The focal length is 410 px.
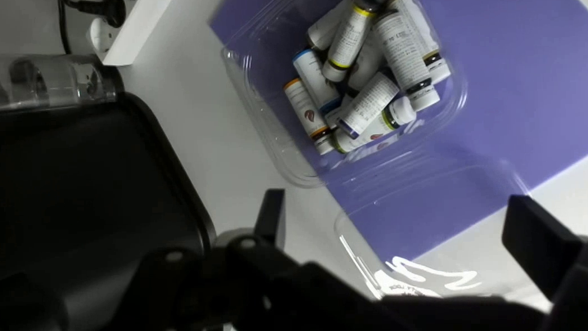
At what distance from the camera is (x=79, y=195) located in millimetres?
457

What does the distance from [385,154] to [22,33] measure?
0.631 meters

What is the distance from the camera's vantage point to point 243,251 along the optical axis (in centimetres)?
11.3

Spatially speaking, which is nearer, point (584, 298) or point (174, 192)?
point (584, 298)

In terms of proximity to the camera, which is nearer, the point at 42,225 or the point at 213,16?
the point at 42,225

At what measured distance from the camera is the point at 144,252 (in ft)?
1.546

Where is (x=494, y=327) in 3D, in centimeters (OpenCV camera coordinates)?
(4.3, 3.5, 8.6)

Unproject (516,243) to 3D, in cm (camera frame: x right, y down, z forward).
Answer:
(8.2, 2.9, 14.8)

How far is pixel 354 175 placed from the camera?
40.2 cm

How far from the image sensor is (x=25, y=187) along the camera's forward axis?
0.427 meters

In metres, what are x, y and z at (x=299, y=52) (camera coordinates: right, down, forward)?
(0.005, -0.106, 0.385)

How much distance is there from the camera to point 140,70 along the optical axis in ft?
1.791

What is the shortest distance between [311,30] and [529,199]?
273 millimetres

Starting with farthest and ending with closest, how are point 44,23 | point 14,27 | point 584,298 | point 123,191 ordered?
point 14,27 → point 44,23 → point 123,191 → point 584,298

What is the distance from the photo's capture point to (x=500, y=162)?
0.326 metres

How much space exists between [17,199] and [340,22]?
350 millimetres

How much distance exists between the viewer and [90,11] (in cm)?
46.5

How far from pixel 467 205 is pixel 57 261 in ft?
1.259

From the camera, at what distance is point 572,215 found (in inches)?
12.07

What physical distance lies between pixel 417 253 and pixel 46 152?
1.320ft

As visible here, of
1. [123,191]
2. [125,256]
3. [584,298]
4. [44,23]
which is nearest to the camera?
[584,298]

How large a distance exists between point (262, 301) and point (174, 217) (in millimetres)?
438

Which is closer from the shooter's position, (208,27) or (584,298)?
(584,298)
